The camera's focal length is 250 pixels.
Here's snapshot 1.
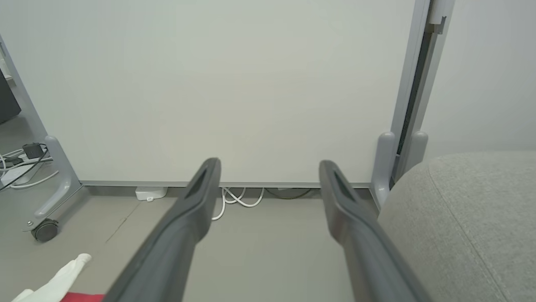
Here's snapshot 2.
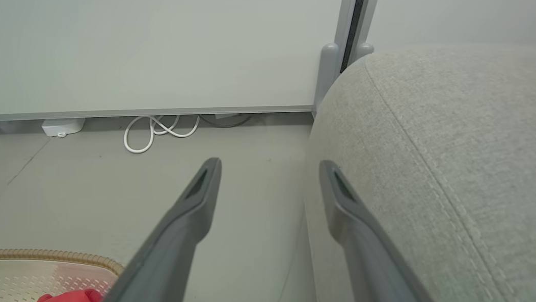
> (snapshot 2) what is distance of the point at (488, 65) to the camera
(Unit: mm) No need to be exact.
~211 millimetres
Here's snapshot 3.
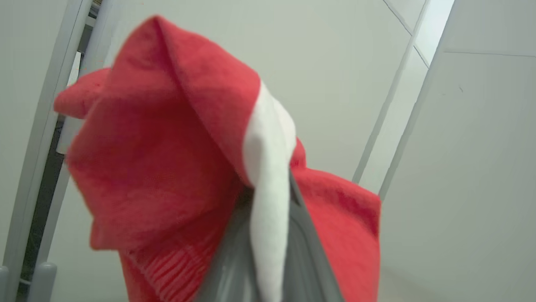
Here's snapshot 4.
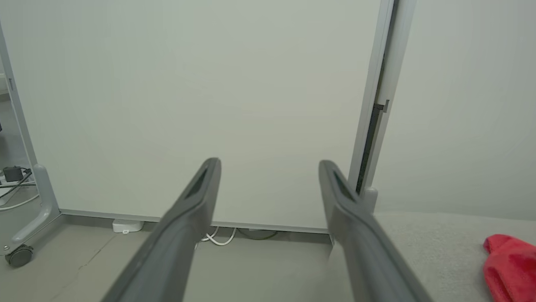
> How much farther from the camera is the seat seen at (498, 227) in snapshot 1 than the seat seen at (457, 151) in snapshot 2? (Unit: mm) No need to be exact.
75 millimetres
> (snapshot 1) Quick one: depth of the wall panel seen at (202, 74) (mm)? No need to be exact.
~592 millimetres
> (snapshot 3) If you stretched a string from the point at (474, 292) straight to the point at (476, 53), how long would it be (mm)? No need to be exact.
~770 millimetres
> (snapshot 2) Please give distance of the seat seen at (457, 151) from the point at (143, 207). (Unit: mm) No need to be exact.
~544 millimetres
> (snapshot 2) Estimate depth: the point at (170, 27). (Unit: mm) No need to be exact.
~511 millimetres
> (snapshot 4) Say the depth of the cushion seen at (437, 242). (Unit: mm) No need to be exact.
~354 millimetres
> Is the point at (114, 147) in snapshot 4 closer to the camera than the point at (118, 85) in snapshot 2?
no
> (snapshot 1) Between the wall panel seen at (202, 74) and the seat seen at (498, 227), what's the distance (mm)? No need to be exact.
~584 millimetres
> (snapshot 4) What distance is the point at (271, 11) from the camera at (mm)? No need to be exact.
~576 millimetres
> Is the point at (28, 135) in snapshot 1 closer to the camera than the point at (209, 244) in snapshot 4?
no
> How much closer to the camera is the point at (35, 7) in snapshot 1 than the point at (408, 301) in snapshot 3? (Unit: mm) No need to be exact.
106 millimetres
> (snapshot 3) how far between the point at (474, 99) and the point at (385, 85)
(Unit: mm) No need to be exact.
~320 millimetres
